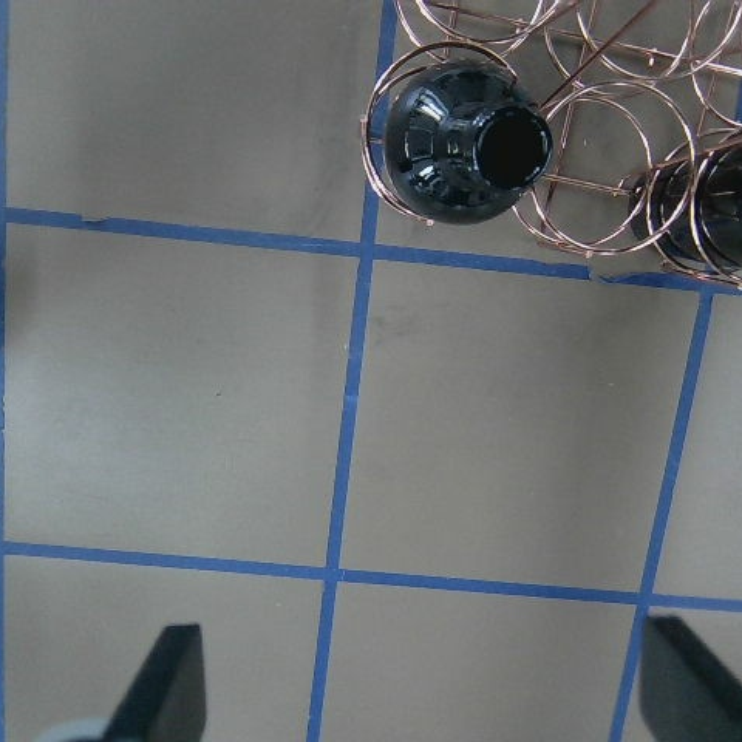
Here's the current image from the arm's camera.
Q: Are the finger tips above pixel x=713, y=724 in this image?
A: yes
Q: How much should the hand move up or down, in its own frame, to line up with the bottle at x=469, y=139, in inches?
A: up by 4.9 in
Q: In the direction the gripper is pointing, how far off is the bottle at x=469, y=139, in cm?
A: 8.7 cm
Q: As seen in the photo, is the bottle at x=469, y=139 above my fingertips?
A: yes
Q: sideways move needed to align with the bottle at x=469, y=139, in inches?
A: right by 0.9 in
